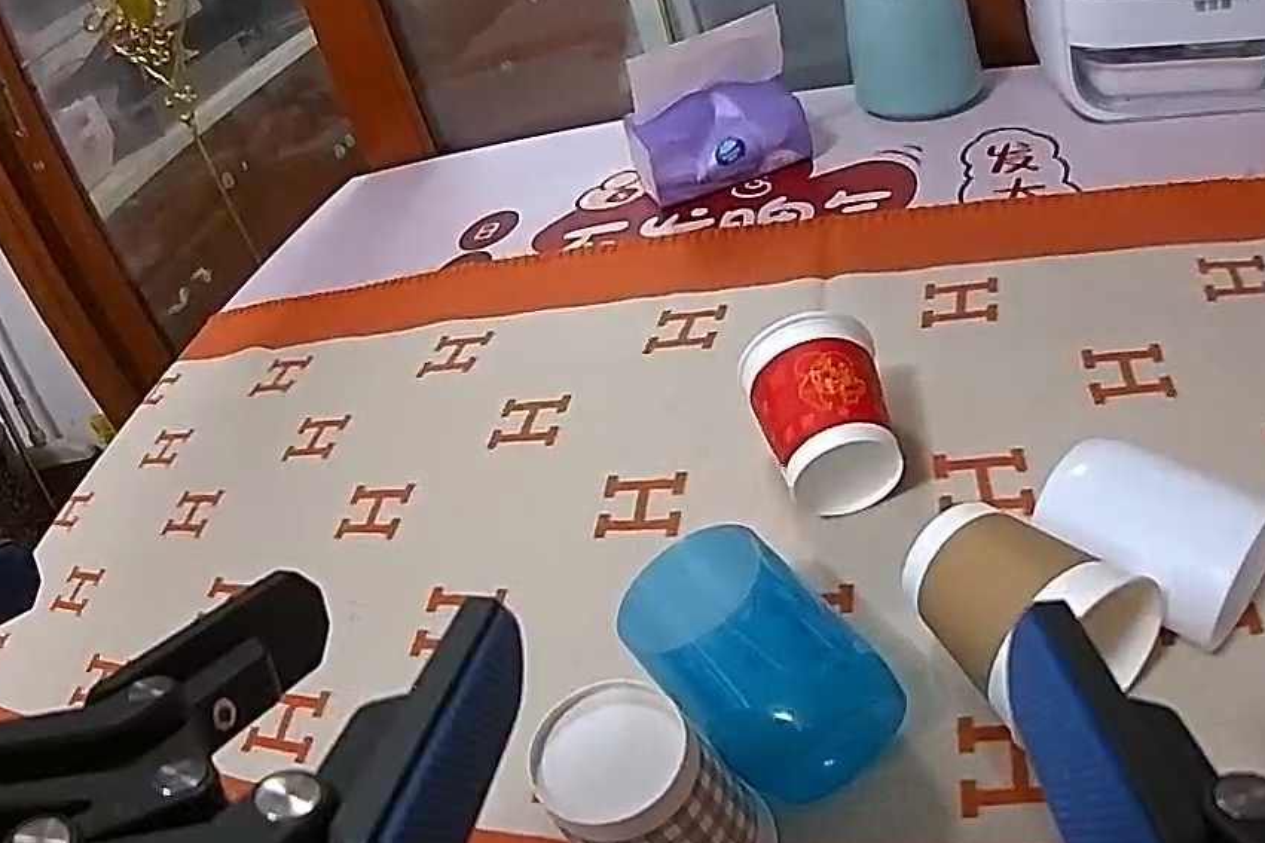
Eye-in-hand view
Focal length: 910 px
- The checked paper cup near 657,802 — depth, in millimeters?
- About 243 mm.
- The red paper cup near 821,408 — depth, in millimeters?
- About 405 mm.
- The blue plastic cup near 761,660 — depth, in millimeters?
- About 307 mm.
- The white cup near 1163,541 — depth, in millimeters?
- About 310 mm.
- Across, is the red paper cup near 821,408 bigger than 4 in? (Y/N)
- N.
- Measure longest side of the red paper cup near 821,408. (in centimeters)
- About 9.7 cm.
